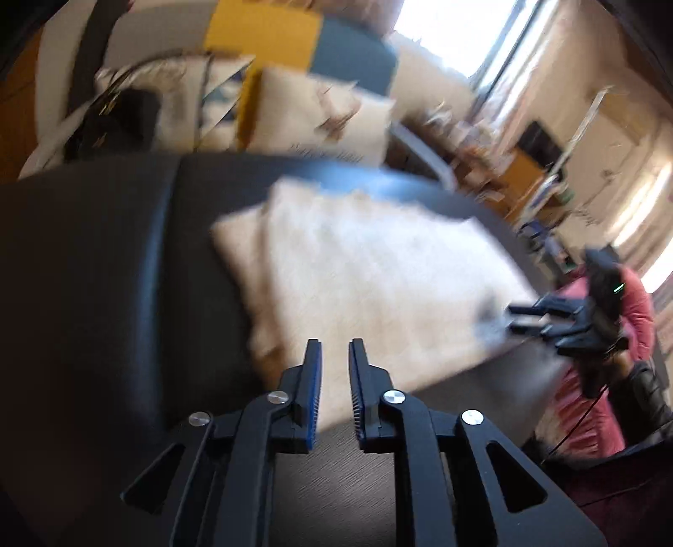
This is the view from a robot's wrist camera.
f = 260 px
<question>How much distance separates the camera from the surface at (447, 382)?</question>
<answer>around 22.7 cm</answer>
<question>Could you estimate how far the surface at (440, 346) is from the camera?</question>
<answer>around 22.2 cm</answer>
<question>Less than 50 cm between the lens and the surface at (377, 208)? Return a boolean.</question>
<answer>true</answer>
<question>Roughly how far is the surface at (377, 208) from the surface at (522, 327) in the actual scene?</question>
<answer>around 24.4 cm</answer>
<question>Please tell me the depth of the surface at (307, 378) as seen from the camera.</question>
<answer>around 9.1 cm</answer>
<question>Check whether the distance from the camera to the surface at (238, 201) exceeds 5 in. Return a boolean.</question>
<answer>true</answer>
